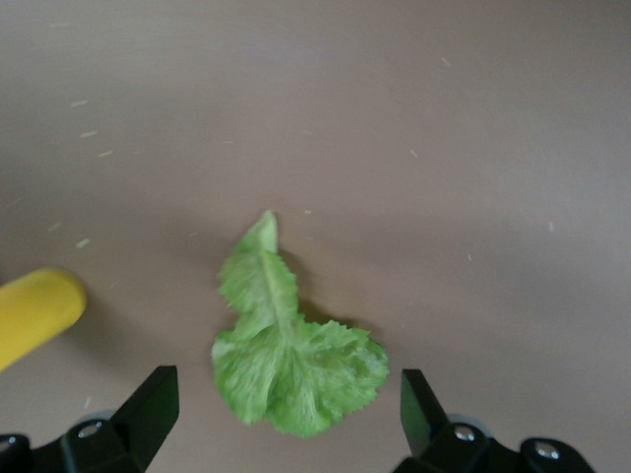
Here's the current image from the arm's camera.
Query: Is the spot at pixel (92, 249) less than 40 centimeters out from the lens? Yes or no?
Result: yes
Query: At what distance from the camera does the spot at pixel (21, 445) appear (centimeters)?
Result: Somewhere near 10.3 centimeters.
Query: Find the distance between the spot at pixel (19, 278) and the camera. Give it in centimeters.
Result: Around 28.2 centimeters.
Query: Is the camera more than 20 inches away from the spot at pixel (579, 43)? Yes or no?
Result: no
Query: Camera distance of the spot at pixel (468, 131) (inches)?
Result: That's 9.4 inches.
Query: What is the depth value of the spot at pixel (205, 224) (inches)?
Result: I'd say 10.4 inches.
